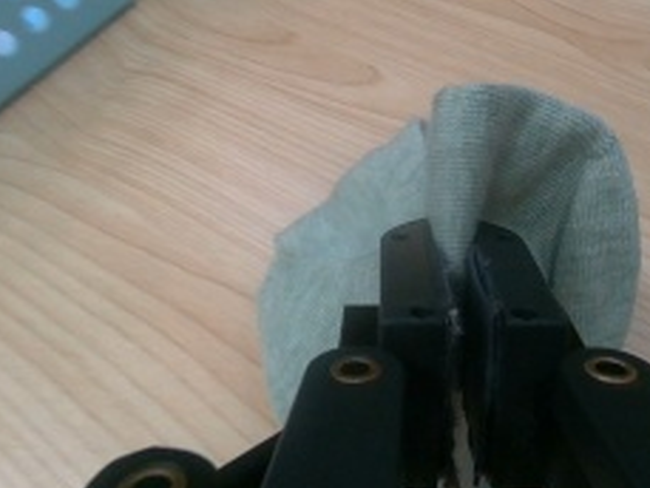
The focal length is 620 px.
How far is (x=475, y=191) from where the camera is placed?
0.335ft

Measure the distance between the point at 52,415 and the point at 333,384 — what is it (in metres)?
0.140

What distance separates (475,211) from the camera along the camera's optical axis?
103 mm

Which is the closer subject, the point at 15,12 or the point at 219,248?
the point at 219,248

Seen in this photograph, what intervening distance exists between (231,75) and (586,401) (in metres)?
0.207

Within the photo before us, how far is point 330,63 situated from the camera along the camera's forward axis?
9.36 inches

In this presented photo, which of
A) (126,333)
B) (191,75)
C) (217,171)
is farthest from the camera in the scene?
(191,75)

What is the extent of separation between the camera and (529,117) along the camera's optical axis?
0.341 feet

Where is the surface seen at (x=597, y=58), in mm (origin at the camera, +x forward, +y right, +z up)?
(220, 101, 69)

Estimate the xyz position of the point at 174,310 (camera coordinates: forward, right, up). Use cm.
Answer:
(19.3, -4.5, -2.0)

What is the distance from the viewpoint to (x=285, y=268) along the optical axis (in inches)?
7.19

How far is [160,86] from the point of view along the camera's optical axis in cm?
24.5

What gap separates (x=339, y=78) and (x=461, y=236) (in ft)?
0.481

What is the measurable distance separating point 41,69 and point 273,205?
0.388ft

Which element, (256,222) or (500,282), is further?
(256,222)

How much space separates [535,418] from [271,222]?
0.453 feet

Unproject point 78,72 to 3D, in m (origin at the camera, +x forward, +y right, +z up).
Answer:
(0.255, -0.097, 0.068)

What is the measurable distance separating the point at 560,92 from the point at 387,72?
6.4cm

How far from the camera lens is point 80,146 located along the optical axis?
23.4 centimetres

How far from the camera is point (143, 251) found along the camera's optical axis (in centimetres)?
20.6

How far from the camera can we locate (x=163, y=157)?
0.740 ft

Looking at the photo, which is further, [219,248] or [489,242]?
[219,248]

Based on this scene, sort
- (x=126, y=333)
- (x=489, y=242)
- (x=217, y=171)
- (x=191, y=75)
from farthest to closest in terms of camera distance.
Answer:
(x=191, y=75) > (x=217, y=171) > (x=126, y=333) > (x=489, y=242)
